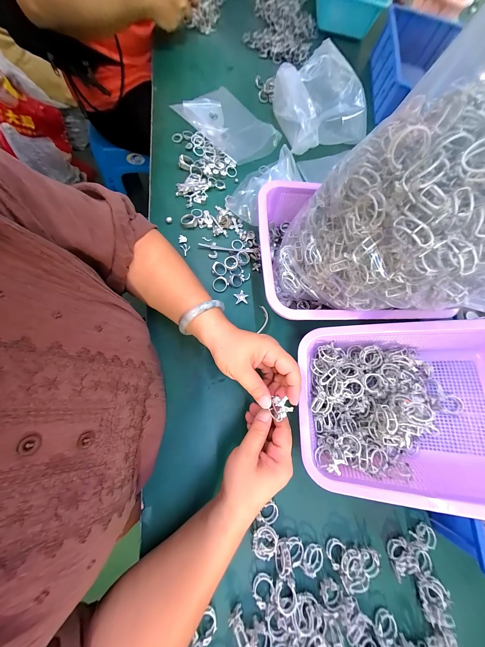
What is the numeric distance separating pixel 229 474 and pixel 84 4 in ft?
2.660

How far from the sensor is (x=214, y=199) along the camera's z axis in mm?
392

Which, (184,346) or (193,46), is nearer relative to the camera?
(184,346)

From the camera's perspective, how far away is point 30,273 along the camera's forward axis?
159 mm

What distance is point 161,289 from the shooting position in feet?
0.873

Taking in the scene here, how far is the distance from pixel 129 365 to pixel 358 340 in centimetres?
28.9

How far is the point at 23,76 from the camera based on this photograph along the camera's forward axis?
0.856m

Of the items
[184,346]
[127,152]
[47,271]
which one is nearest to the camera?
[47,271]

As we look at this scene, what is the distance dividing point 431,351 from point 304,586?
0.350m

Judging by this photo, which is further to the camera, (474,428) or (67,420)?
(474,428)

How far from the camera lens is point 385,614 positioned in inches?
10.49

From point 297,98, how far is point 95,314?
1.856 feet

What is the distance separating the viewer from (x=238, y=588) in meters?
0.258

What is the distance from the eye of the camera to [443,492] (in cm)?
22.0

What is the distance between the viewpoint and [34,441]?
0.505ft

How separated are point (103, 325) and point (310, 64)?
60.1 centimetres

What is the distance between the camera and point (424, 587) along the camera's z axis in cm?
27.8

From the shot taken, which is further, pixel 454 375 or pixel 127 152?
pixel 127 152

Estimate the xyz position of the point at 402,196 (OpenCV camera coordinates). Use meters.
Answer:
(0.116, -0.092, 0.154)

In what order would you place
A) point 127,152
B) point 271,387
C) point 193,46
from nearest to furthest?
1. point 271,387
2. point 193,46
3. point 127,152

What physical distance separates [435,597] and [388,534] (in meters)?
0.076

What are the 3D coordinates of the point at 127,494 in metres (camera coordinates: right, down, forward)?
(-0.113, 0.168, 0.209)

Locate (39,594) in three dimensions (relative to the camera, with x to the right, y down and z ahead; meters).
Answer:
(-0.134, 0.179, 0.140)
